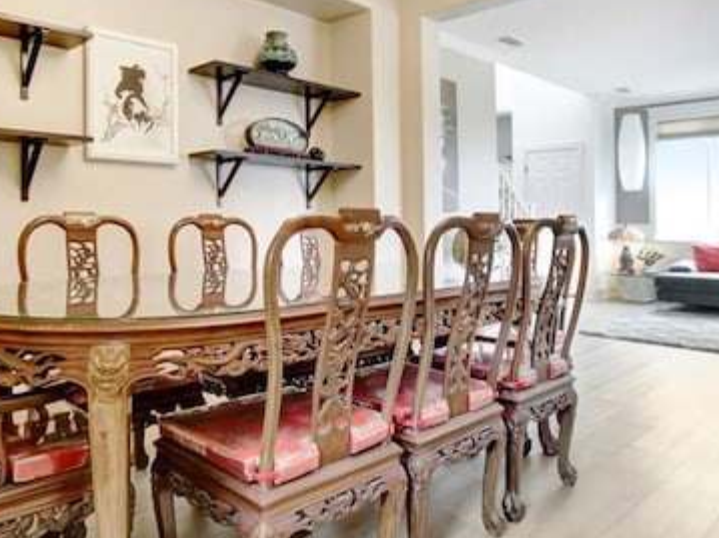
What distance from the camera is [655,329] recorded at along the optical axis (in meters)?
5.66

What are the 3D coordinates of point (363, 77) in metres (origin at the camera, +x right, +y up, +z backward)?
(0.02, 1.36, -3.94)

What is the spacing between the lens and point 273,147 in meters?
3.52

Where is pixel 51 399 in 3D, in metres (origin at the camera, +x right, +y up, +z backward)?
(-0.77, -0.32, -1.41)

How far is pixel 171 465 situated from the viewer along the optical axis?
158cm

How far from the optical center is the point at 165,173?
322 centimetres

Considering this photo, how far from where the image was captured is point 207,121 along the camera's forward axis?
339cm

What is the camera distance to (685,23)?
5.00 meters

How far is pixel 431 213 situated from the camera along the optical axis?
421 centimetres

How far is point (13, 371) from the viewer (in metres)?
1.29

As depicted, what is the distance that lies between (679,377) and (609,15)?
9.61 ft

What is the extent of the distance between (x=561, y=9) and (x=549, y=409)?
364cm

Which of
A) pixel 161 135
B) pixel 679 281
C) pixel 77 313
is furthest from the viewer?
pixel 679 281

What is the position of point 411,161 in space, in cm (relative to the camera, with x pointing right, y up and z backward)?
(37, 80, -415)

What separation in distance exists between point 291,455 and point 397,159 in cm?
303

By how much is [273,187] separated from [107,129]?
119 cm

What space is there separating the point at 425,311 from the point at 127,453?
835 mm

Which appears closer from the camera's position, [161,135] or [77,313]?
[77,313]

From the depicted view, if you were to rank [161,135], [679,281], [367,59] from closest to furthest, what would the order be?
[161,135], [367,59], [679,281]

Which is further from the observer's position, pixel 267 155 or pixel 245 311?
pixel 267 155

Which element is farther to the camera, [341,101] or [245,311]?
[341,101]

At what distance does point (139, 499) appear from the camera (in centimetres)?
218

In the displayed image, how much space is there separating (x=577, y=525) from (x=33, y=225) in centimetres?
223
